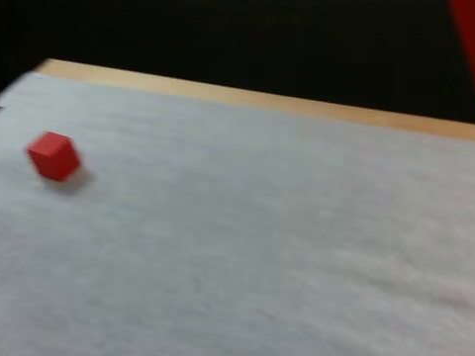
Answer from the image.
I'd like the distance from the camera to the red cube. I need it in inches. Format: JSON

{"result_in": 28}

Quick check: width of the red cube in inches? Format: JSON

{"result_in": 2}

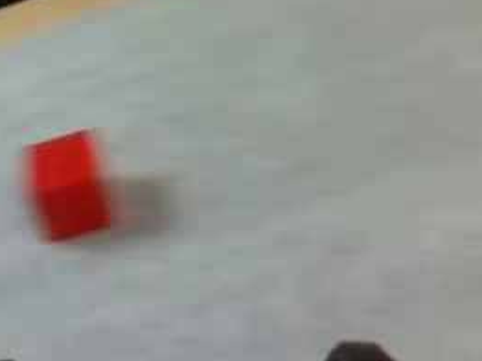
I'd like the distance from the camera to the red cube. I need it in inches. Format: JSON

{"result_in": 23}

